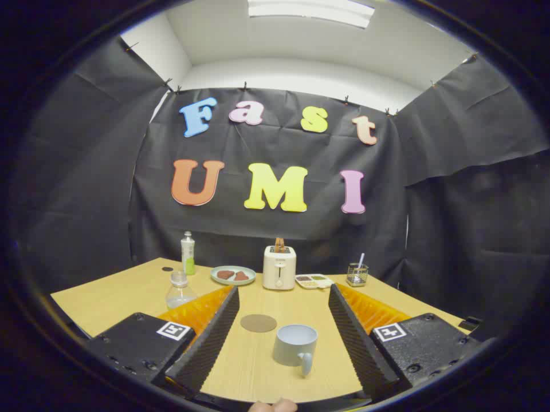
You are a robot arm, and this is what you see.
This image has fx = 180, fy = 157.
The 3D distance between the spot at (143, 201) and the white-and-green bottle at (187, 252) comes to 0.526 meters.
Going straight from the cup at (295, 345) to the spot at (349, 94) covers 1.752 meters.
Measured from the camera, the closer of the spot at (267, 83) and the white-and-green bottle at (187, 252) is the white-and-green bottle at (187, 252).
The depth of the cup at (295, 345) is 0.209 meters.
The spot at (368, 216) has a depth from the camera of 1.028 meters.
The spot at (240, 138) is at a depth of 1.067 meters.
